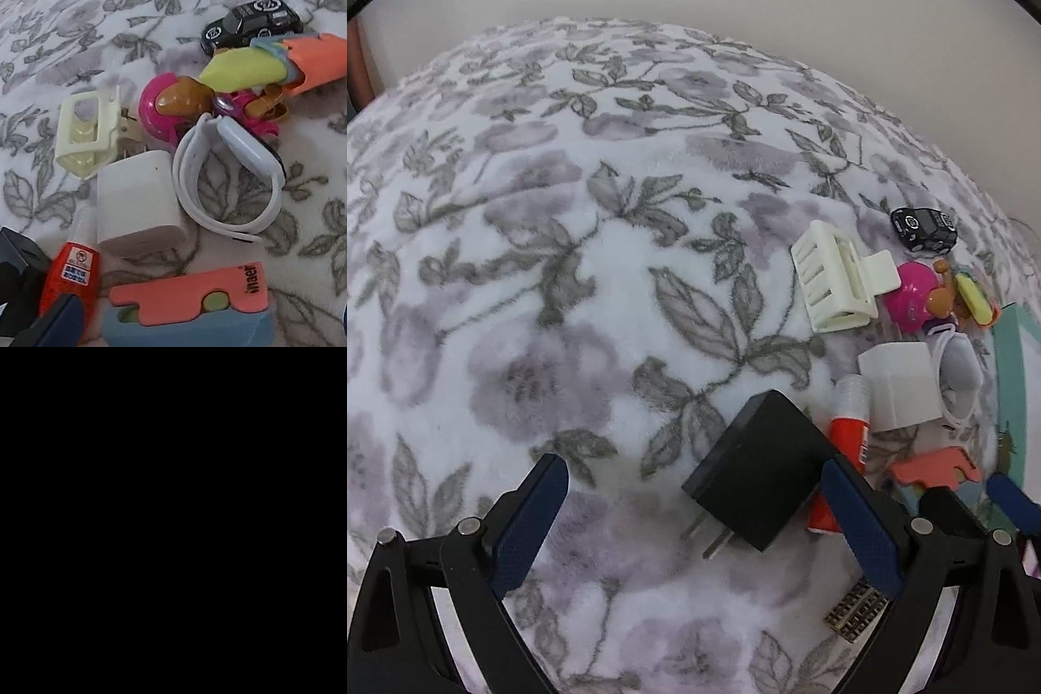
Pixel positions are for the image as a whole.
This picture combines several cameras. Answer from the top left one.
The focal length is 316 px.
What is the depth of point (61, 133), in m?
0.170
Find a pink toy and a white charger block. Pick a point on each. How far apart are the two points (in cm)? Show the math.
Pink toy: at (166, 104), depth ≈ 15.2 cm
White charger block: at (138, 209), depth ≈ 14.0 cm
Gap across the image ≈ 5.3 cm
Depth gap = 15.2 − 14.0 = 1.2 cm
Distance = √(gap across the image² + depth gap²) = √(5.3² + 1.2²) = 5.4 cm
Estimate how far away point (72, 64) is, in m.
0.234
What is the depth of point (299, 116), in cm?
17.1
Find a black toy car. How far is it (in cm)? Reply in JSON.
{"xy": [250, 22], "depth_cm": 18.4}
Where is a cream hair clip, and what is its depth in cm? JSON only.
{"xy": [89, 134], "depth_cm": 17.2}
